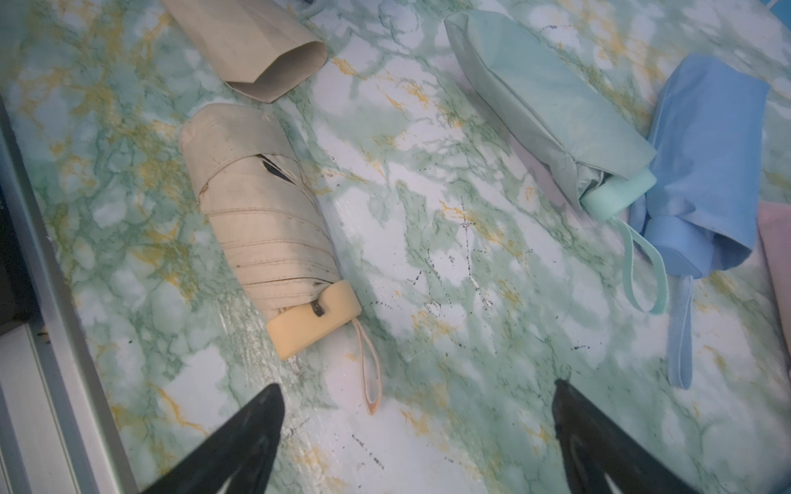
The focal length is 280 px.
What do the fingertips have to move, sideways, up/down and forward/back, to reach the beige umbrella at pixel (x=256, y=199) in centimeters?
Answer: Left 9.3 cm, up 3.6 cm, forward 9.3 cm.
